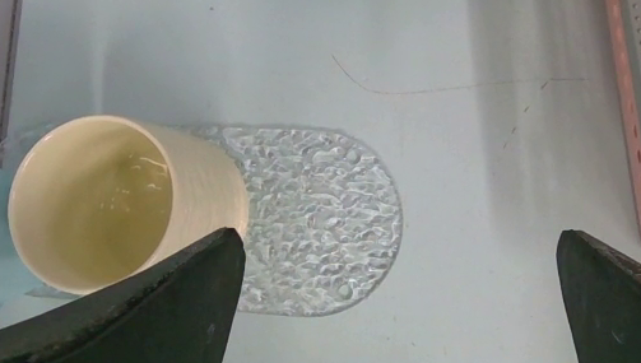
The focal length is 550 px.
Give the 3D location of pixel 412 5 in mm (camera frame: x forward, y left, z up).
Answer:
(356, -61, 116)

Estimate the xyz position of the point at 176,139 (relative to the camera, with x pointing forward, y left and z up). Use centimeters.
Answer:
(31.2, 7.6, 2.3)

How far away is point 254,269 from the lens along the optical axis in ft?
1.179

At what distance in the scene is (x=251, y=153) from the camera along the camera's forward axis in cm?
36.9

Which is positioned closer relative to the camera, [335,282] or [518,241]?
[518,241]

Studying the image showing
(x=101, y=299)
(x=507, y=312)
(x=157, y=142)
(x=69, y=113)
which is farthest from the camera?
(x=69, y=113)

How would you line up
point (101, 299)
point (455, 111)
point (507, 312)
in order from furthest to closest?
point (455, 111) > point (507, 312) > point (101, 299)

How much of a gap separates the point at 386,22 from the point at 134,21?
177 millimetres

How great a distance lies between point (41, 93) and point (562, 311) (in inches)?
14.86

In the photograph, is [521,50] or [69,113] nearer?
[521,50]

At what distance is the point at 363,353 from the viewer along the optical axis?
33.7 cm

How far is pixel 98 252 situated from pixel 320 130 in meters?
0.153

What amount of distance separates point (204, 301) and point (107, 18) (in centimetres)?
33.8

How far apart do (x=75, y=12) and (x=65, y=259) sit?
0.632ft

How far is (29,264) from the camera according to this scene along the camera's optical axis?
291 millimetres

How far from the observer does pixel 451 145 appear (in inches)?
13.36

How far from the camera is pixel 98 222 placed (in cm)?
36.8

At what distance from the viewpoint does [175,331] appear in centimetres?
11.1

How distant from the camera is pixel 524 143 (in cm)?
32.8

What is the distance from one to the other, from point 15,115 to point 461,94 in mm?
309

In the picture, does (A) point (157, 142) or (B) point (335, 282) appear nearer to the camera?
(A) point (157, 142)

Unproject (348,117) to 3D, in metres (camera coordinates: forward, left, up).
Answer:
(0.357, -0.019, 0.041)

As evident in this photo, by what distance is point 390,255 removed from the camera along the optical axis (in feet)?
1.115
